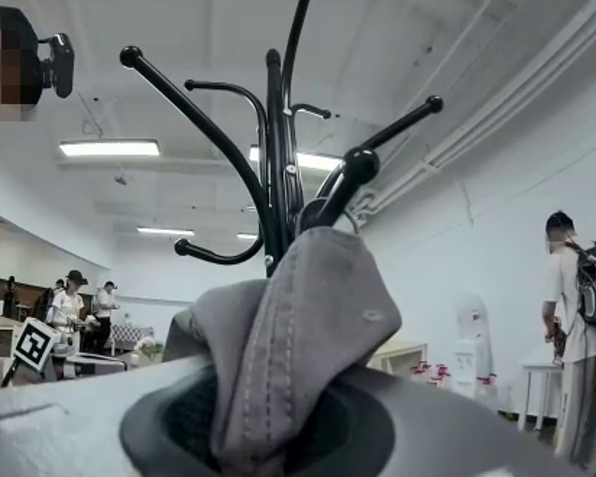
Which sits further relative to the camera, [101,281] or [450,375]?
[101,281]

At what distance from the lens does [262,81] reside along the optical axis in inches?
89.04

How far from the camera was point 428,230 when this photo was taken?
292.6 cm

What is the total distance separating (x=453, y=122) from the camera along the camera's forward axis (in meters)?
2.221

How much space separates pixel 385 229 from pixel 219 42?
3.677 m

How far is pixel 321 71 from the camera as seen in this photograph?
7.255ft

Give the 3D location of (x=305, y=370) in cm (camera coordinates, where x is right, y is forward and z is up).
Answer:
(0.4, 7.9, -5.2)

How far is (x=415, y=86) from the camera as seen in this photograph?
2.373 m

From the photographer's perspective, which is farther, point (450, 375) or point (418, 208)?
point (418, 208)

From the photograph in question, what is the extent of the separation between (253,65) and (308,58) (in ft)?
2.050

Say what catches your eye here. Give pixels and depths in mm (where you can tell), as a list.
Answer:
- cap (292, 320)
- coat rack (277, 146): 250 mm

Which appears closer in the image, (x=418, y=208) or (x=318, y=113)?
(x=318, y=113)

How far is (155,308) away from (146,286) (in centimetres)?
58.8

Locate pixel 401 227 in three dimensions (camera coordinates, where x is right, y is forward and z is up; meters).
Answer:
(1.682, 3.454, 0.173)

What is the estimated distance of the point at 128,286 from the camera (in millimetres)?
4380

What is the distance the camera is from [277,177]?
0.770ft

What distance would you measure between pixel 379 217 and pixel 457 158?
5.743 ft

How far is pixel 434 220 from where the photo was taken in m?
2.835
